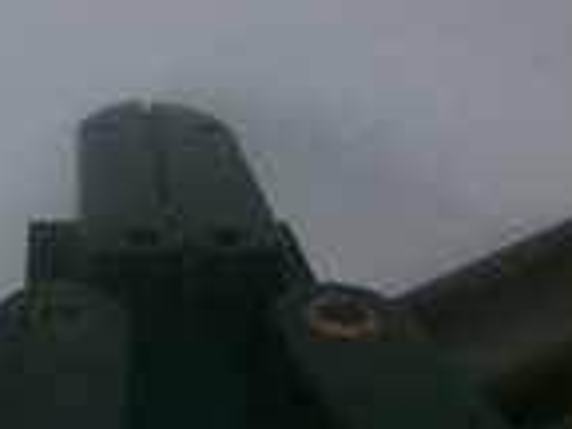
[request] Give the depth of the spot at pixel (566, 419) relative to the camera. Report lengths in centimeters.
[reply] About 9 centimeters.
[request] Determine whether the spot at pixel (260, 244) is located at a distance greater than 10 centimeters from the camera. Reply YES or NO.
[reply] NO.
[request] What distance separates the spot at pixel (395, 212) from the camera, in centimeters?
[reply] About 12 centimeters.
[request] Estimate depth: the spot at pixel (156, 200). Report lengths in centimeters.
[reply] About 8 centimeters.
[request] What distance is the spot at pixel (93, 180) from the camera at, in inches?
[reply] About 3 inches.
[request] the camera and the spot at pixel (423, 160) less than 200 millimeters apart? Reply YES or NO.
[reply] YES.
